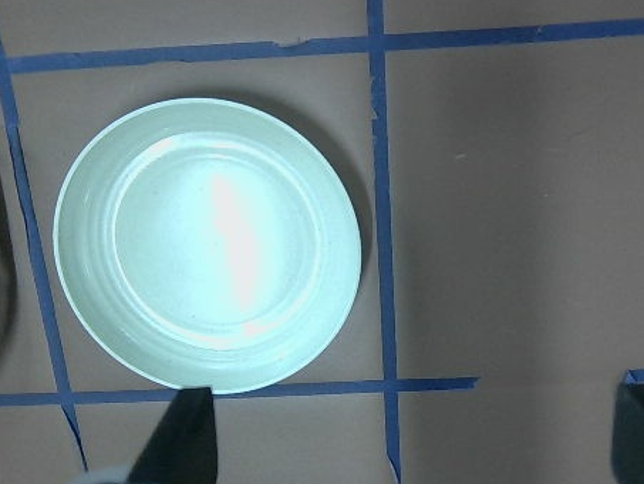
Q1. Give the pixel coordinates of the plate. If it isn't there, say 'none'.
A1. column 208, row 246

